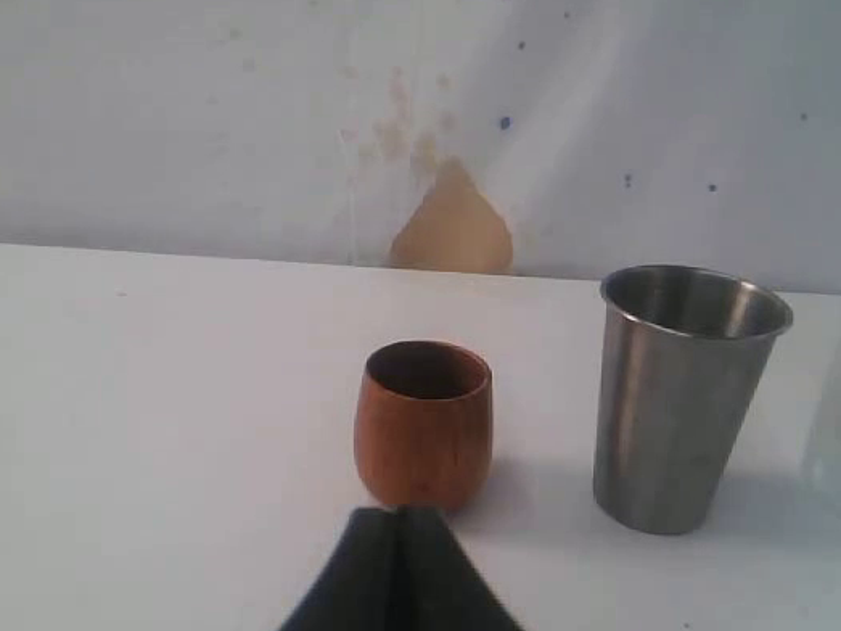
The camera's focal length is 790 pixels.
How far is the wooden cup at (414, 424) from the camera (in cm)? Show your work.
Actual size: about 6.9 cm
Edge pixels: (356, 418), (492, 432)
Size in the image = sqrt((492 - 356)^2 + (432 - 418)^2) = 137 px
Distance = focal length * actual size / size in the image = 790 * 6.9 / 137 = 39.8 cm
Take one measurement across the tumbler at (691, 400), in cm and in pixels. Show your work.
Actual size: about 13.4 cm
Edge pixels: (686, 533), (697, 267)
Size in the image = sqrt((697 - 686)^2 + (533 - 267)^2) = 266 px
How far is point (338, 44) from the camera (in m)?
0.631
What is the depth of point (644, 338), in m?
0.352
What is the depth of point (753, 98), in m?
0.630
